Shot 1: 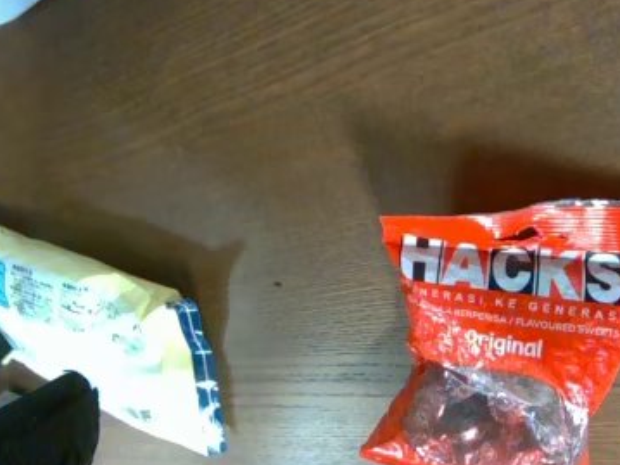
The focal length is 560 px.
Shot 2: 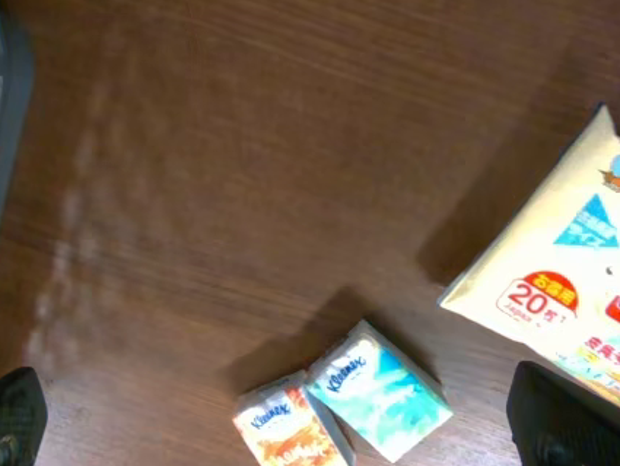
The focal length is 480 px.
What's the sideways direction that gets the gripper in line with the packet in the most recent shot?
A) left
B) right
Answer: B
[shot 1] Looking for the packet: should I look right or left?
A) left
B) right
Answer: A
